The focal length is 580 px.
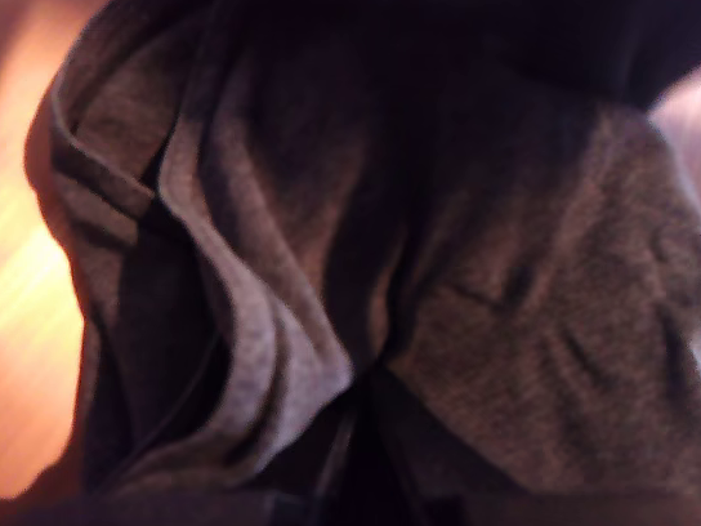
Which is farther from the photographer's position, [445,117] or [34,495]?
[445,117]

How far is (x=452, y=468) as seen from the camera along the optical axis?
8.5 cm

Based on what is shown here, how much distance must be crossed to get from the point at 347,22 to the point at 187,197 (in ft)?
0.183

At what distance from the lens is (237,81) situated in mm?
123

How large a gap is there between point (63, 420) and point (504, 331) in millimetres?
87

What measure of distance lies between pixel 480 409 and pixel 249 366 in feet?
0.168

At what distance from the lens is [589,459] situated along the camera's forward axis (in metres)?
0.123

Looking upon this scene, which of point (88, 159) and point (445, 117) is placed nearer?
point (88, 159)

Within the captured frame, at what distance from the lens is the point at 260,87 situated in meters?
0.126

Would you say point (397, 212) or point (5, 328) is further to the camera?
point (397, 212)

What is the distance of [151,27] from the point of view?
11.9 cm

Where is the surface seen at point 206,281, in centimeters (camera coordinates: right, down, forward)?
(-2.7, 0.3, 10.9)

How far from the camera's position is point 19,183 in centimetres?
10.9

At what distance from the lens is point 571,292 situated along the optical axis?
12.9 centimetres

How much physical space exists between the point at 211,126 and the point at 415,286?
54 millimetres

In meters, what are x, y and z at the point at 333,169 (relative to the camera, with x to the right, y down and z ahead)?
(-0.004, -0.021, 0.128)

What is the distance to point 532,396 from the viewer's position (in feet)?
0.400

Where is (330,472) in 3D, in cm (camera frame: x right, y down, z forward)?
(-0.3, 3.1, 8.8)

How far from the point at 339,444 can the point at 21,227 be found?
7.1 cm

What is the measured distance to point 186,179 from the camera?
4.47 inches

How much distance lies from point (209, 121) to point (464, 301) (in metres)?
0.065
